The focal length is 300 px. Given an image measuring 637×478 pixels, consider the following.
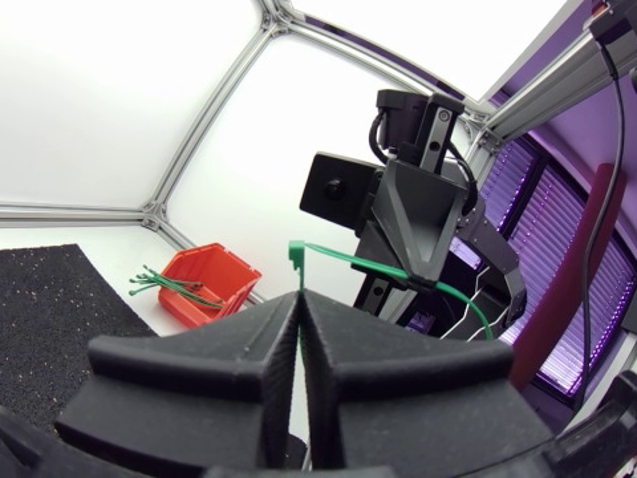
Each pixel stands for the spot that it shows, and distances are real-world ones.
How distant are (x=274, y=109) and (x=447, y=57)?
49.8cm

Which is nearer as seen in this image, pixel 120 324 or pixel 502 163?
pixel 120 324

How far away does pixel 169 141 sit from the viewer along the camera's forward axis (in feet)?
2.485

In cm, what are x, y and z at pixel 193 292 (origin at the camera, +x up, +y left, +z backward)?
(-13.4, 29.9, -67.3)

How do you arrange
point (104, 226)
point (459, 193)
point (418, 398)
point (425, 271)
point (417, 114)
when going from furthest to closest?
point (104, 226) > point (417, 114) > point (459, 193) > point (425, 271) > point (418, 398)

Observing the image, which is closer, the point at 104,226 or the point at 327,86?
the point at 104,226

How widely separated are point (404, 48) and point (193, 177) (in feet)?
2.314

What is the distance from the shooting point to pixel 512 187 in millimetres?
2325

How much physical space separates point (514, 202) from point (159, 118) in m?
2.755

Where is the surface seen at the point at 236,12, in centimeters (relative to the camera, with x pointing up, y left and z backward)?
(61.4, 21.5, -62.8)

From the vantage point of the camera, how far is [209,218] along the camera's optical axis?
2.781 feet

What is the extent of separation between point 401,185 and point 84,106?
2.067ft

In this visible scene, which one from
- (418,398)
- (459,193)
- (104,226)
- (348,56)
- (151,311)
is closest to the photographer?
(418,398)

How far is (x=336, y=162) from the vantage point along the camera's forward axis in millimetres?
200

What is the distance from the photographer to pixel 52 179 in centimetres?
44.9

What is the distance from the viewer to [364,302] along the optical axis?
20.6cm

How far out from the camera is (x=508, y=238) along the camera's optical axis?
7.336 ft

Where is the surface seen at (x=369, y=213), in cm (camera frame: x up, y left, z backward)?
(1.6, -3.3, -19.1)

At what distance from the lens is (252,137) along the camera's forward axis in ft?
2.672

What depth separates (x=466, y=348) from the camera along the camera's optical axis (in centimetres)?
4.3

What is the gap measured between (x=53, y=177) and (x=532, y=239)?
10.191 ft

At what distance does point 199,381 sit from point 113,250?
721 mm
